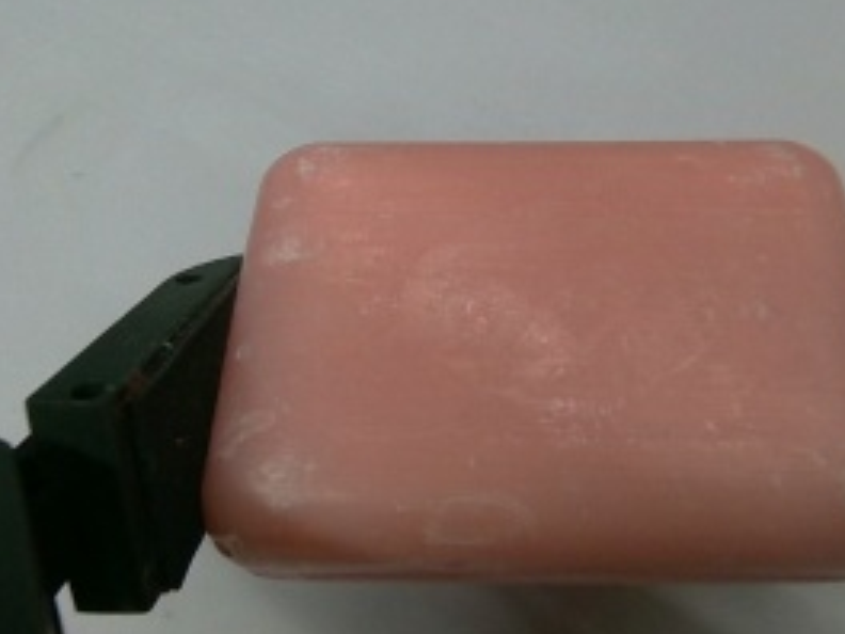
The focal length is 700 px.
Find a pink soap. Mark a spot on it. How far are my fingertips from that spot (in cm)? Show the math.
Where the fingertips would meet: pixel (540, 309), depth ≈ 11.2 cm
Pink soap: pixel (564, 385), depth ≈ 6.9 cm
Forward = object depth − fingertip depth = 6.9 − 11.2 = -4.3 cm
Right of the fingertips ≈ -0.1 cm
Down from the fingertips ≈ 0.5 cm
Total distance = √(forward² + right² + down²) = √((-4.3)² + (-0.1)² + 0.5²) = 4.3 cm
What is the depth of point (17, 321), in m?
0.153
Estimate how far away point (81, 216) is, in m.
0.167
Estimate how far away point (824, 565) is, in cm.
6.4
